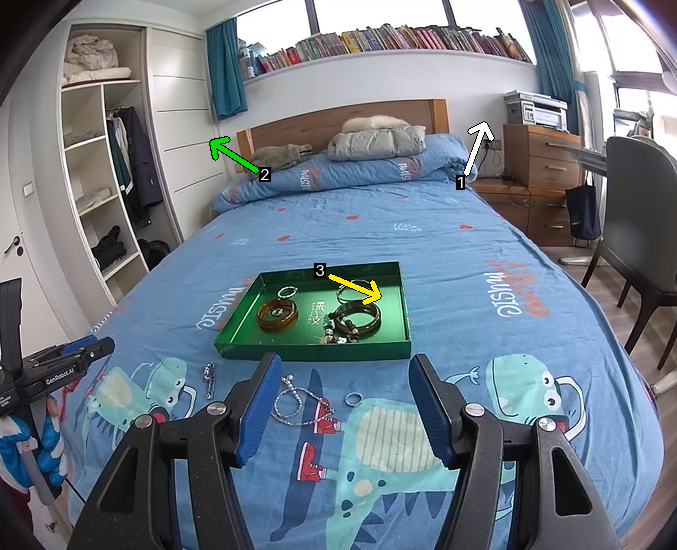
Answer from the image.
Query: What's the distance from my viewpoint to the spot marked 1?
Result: 58.2 inches
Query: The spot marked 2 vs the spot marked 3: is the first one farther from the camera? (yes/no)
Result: yes
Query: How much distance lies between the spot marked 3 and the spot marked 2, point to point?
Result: 81.2 inches
